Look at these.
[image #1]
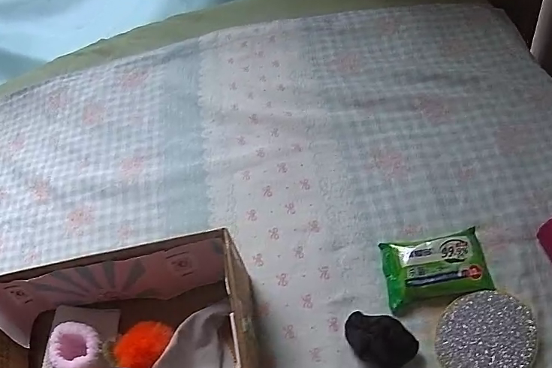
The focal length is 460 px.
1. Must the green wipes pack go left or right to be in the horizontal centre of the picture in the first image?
left
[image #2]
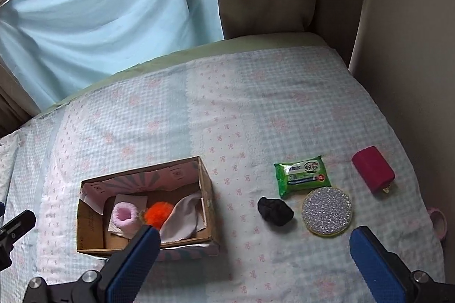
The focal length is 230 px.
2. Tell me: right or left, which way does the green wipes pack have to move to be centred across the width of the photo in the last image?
left
